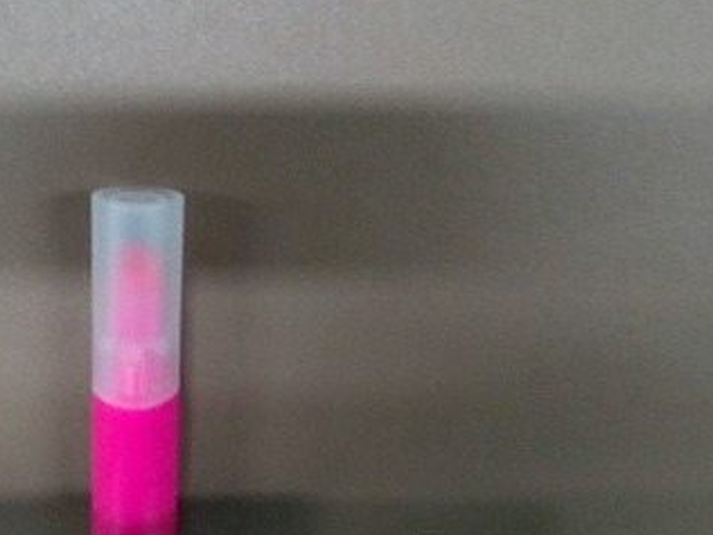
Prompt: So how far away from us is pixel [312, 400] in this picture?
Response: About 159 millimeters.

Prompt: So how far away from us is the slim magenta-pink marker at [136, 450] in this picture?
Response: About 147 millimeters.

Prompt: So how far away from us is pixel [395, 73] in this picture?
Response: About 145 millimeters.

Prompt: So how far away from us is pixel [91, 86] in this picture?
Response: About 137 millimeters.

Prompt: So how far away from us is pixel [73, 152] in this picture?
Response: About 140 millimeters.

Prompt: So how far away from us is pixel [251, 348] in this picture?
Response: About 155 millimeters.

